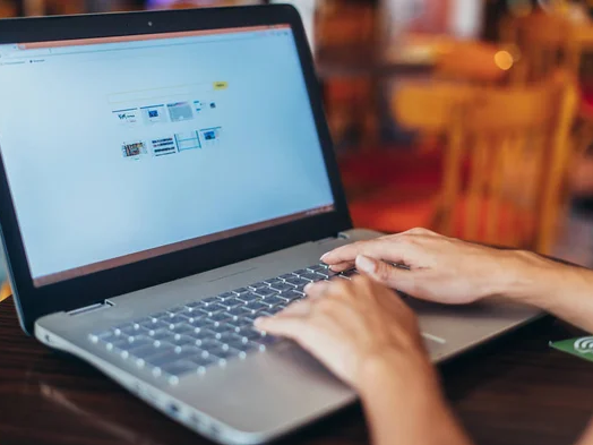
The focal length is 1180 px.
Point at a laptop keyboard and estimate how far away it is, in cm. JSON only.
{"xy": [208, 327], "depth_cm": 104.6}
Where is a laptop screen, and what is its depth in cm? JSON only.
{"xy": [153, 142], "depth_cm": 117.2}
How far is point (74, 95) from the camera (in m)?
1.125
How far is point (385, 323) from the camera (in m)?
0.978
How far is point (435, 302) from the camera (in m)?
1.137
